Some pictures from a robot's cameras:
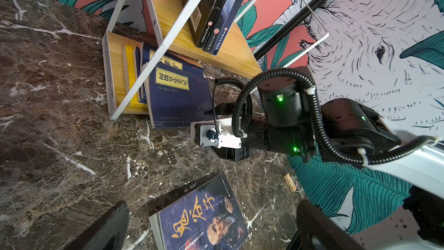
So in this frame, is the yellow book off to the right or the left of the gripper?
Left.
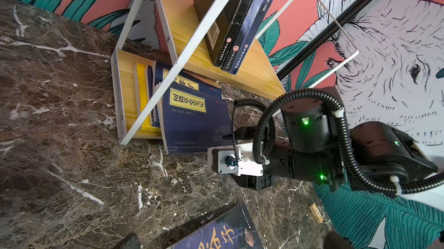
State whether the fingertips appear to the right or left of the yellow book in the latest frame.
Right.
